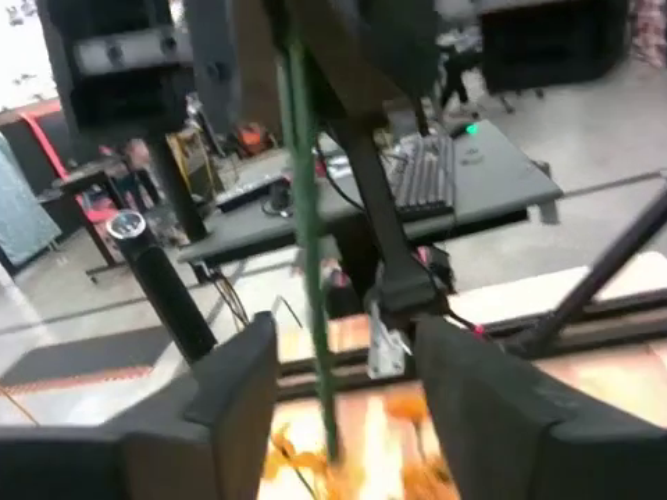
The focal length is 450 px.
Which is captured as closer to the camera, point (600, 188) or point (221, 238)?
point (221, 238)

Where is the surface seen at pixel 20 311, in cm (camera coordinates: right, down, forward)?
(-312.6, 61.6, 427.6)

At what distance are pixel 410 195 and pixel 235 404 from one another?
925 millimetres

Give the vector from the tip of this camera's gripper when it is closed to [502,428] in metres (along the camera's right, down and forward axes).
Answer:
(0.022, 0.007, -0.040)

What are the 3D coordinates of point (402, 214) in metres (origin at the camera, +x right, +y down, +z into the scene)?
(0.136, -0.071, 0.914)

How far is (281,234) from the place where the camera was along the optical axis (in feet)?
3.06

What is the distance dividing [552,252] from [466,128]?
4.542 ft

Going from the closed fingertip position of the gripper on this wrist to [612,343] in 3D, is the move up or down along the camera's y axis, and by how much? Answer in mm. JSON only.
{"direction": "down", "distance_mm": 98}

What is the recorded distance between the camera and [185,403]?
0.205 ft

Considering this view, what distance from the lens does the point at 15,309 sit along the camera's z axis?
14.327 ft

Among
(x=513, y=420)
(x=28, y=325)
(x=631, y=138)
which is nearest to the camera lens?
(x=513, y=420)

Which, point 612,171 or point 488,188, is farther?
point 612,171

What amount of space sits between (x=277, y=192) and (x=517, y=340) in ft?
2.06

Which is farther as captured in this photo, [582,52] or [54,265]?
[54,265]

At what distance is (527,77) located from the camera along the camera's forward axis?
0.15 meters

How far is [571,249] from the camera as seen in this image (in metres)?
2.42

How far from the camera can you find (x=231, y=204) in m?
1.16

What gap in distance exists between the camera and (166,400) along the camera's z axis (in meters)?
0.06

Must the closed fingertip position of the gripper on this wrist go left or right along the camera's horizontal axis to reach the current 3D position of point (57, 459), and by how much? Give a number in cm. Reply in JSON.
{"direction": "left", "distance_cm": 2.6}

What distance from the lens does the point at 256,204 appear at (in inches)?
44.14

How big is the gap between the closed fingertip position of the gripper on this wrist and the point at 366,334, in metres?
0.65

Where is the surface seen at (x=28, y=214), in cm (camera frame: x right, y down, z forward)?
(-344.6, -40.1, 486.2)

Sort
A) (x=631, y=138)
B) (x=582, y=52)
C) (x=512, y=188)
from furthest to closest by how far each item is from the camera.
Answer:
(x=631, y=138)
(x=512, y=188)
(x=582, y=52)

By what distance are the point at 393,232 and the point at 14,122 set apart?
530.7cm

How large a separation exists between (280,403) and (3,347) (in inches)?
157.95

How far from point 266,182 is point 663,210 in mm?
863

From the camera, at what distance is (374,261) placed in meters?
0.93
